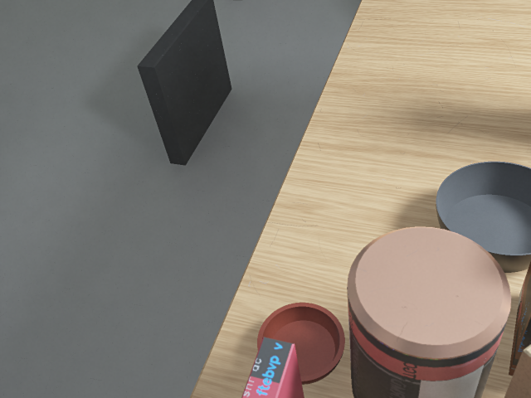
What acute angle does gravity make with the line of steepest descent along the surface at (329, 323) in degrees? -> 18 degrees.
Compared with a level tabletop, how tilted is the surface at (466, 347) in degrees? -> 46 degrees.
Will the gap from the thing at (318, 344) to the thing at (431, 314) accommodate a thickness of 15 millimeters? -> No.
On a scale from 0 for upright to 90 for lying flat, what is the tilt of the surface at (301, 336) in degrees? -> 90 degrees.
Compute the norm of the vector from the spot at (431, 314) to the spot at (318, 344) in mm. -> 130 millimeters.
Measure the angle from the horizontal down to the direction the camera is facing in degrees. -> 45 degrees.
